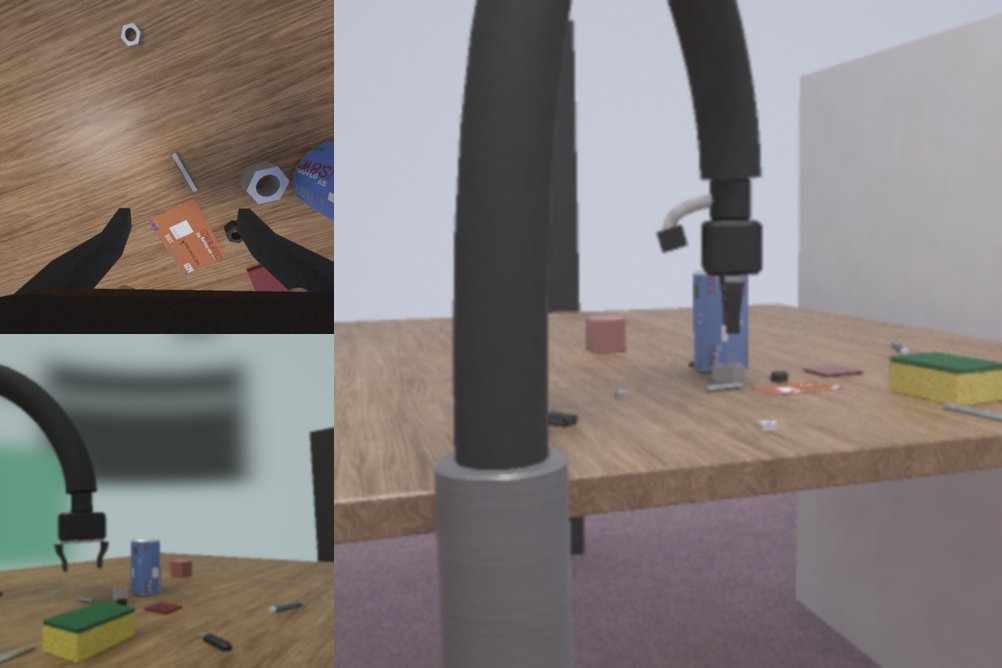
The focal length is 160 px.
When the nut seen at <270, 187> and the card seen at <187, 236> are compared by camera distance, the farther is the card.
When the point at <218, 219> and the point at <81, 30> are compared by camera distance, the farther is the point at <218, 219>.
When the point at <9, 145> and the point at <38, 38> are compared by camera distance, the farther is the point at <9, 145>.
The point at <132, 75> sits 132 millimeters from the camera.
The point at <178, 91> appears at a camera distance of 136 millimeters.
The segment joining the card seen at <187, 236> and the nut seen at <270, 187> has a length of 97 millimeters.
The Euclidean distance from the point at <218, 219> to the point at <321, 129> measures 124 millimeters.
